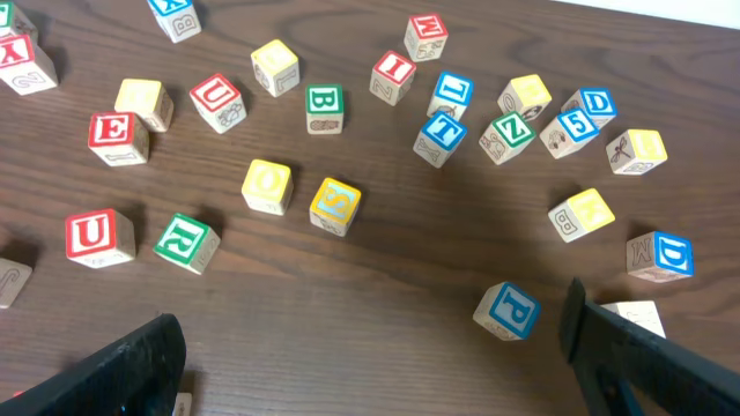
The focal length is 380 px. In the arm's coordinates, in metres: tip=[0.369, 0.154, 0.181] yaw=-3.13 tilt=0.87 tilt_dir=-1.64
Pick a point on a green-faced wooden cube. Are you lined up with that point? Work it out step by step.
Green-faced wooden cube: at (189, 242)
Going straight down, the gripper lands at: (341, 368)
Offset right in the image ≈ -0.108 m
Offset up in the image ≈ 0.075 m
Image right, in the arm's axes = (cos(yaw), sin(yaw)) = (cos(-3.13), sin(-3.13)) = (-1.000, -0.012)
Image up, in the arm's axes = (-sin(yaw), cos(yaw)) = (0.012, -1.000)
Move = offset right · image right + offset up · image up = -0.108 · (-1.000, -0.012) + 0.075 · (0.012, -1.000) = (0.109, -0.074) m
Goal = tip + move = (0.369, 0.154) + (0.109, -0.074) = (0.478, 0.080) m
Distance to move = √(0.109² + (-0.074)²) = 0.132 m
Lined up (within 0.02 m)? 0.132 ≥ 0.02, so no
